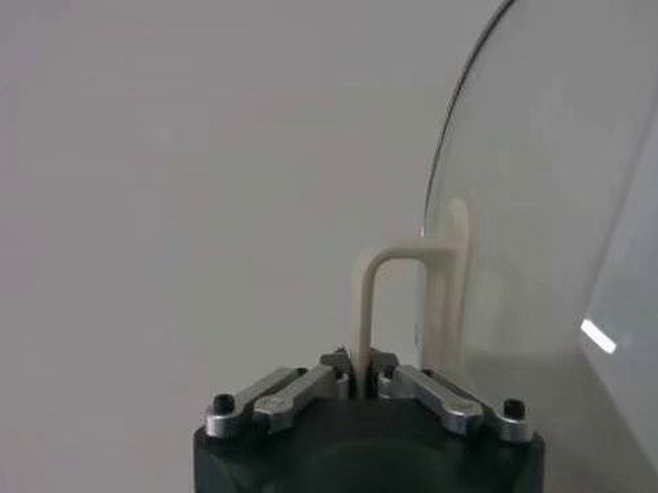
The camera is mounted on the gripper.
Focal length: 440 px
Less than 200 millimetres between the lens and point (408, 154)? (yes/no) no
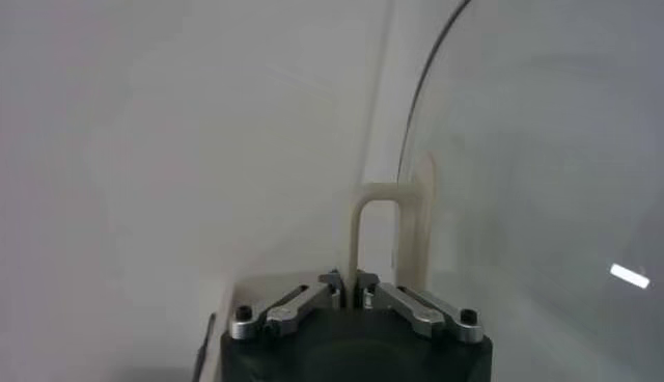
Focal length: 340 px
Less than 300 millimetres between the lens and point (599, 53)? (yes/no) yes
